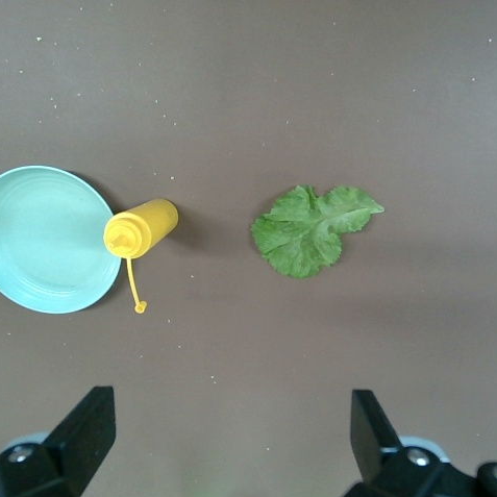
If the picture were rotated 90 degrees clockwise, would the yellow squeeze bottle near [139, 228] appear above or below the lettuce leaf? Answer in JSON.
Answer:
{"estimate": "above"}
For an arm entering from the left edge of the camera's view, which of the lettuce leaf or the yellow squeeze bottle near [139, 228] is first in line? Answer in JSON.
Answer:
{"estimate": "the yellow squeeze bottle"}
